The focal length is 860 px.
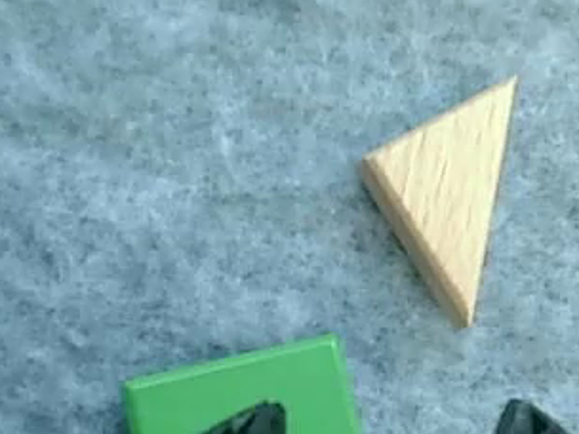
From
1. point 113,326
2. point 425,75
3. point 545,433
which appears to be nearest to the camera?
point 545,433

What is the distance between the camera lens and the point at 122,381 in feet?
0.463

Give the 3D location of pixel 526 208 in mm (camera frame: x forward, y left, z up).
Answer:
(161, -45, 2)

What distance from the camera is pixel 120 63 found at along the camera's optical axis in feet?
0.510

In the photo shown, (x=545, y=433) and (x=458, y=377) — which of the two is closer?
(x=545, y=433)

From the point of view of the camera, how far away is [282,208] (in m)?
0.153

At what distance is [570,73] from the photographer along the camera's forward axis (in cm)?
17.0

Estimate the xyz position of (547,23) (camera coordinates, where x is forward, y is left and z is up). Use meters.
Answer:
(0.173, -0.052, 0.039)

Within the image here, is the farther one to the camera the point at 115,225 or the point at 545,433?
the point at 115,225

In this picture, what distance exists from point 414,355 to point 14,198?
2.88 inches

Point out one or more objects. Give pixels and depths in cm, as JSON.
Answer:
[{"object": "plain wooden triangle", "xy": [450, 191], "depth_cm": 14.9}]

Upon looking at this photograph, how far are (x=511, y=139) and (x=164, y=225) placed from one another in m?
0.068

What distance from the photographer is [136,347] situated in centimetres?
14.3

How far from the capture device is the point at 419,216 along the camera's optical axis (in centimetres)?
14.7

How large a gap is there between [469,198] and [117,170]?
2.41 inches

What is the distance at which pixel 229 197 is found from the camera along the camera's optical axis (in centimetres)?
15.2

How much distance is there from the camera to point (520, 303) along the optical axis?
0.512 ft

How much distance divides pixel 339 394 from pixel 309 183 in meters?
0.039
